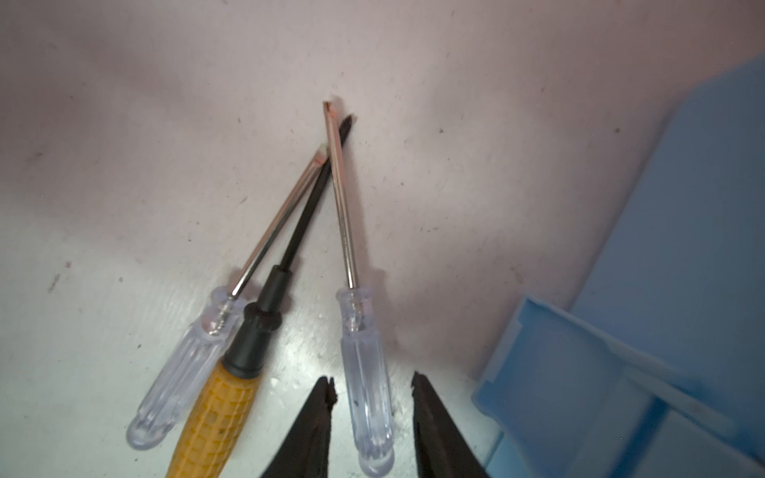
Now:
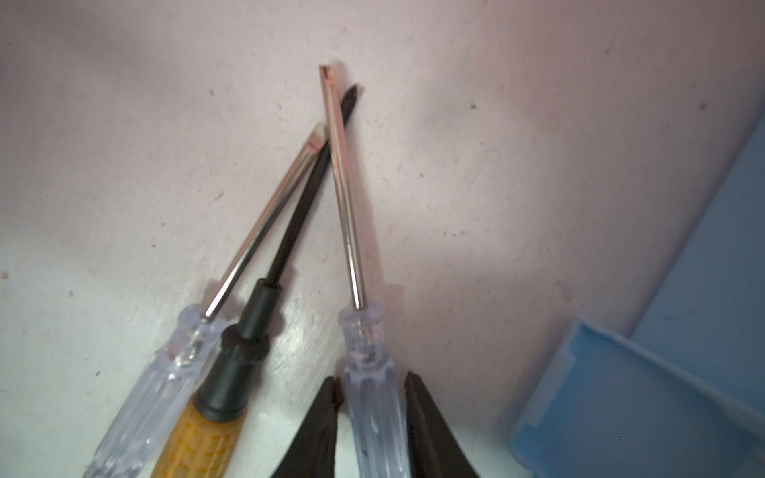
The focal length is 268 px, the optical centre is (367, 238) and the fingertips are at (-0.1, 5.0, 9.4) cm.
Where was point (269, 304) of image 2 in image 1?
[282, 285]
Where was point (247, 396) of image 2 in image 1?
[263, 361]
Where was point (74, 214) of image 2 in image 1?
[127, 216]
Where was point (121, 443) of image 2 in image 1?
[161, 399]
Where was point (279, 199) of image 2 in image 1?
[291, 203]
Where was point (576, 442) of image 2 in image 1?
[522, 390]
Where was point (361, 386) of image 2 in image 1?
[353, 348]
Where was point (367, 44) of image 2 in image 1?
[359, 84]
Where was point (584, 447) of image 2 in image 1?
[527, 392]
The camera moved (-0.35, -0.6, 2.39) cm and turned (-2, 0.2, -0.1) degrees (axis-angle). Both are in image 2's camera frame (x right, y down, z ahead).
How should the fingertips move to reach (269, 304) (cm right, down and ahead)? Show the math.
Same point in image 1: (282, 285)
Lens distortion: small
Corrected for the turn = (282, 285) rotated by (2, -0.2, 0.1) degrees = (281, 275)
Disparity in y = 275 - 304 = -29 px
Pixels from centre = 275 - 238 = 37 px
Depth = (focal length · move down - pixels from centre · move ahead) / disparity = (268 · (-0.6) - 37 · 2.39) / (-29) = (-160.8 - 88.43) / (-29) = -249.23 / (-29) = 8.6 cm
Right of the camera = (x - centre x) · depth / focal length = (269 - 367) · 8.6 / 268 = -3.1 cm
Down from the camera = (y - centre y) · depth / focal length = (304 - 238) · 8.6 / 268 = 2.1 cm
Offset = (right, down, depth) - fingertips = (-3.1, 2.1, 8.6) - (-0.1, 5.0, 9.4) = (-3.0, -2.9, -0.8) cm
Between the fingers? no
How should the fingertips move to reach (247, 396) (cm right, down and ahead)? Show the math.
Same point in image 1: (263, 361)
Lens distortion: small
Corrected for the turn = (263, 361) rotated by (2, -0.2, 0.1) degrees = (263, 350)
Disparity in y = 350 - 396 = -46 px
Pixels from centre = 350 - 238 = 112 px
Depth = (focal length · move down - pixels from centre · move ahead) / disparity = (268 · (-0.6) - 112 · 2.39) / (-46) = (-160.8 - 267.68) / (-46) = -428.48 / (-46) = 9.3 cm
Right of the camera ≈ -4.2 cm
Down from the camera ≈ 5.2 cm
Offset = (right, down, depth) - fingertips = (-4.2, 5.2, 9.3) - (-0.1, 5.0, 9.4) = (-4.1, 0.2, -0.1) cm
Between the fingers? maybe
